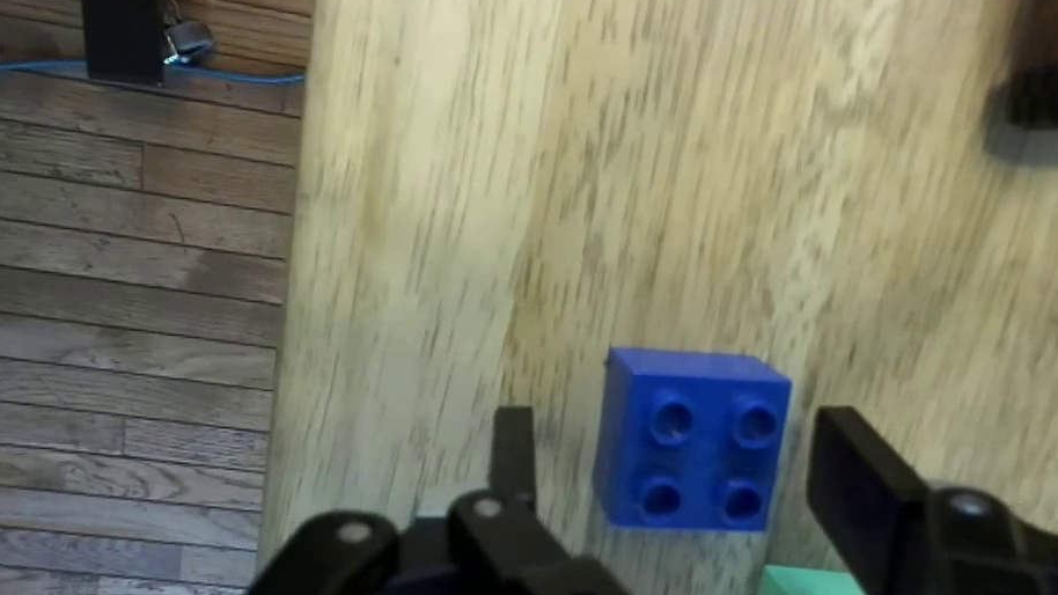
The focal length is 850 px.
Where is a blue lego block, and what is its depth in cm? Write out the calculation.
Pixel: (691, 439)
Edge pixels: (600, 434), (780, 450)
Size in the image = √((780 - 600)² + (450 - 434)²) = 181 px
Physical size ≈ 3.5 cm
Depth = focal length · physical size / size in the image = 850 · 3.5 / 181 = 16.4 cm
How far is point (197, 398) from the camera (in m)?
1.126
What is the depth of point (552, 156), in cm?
16.6
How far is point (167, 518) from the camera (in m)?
1.171
